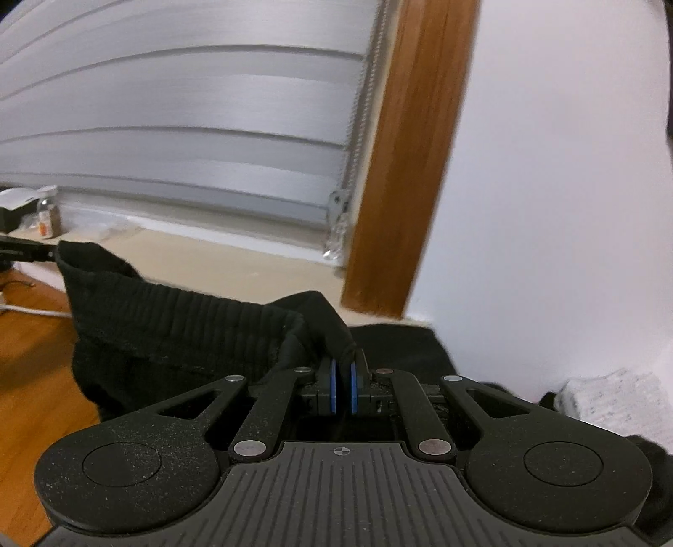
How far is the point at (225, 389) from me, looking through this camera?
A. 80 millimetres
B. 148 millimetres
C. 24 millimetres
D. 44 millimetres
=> A
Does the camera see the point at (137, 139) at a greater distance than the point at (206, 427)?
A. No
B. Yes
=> B
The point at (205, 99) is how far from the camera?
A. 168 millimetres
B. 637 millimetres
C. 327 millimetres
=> C
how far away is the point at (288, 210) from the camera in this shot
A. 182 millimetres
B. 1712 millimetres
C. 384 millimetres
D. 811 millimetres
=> C
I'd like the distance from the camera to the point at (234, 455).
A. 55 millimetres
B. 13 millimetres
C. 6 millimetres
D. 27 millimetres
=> A
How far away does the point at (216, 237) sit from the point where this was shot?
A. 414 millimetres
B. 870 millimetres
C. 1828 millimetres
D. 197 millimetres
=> A
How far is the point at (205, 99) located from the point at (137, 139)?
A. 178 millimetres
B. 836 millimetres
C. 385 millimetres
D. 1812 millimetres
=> A
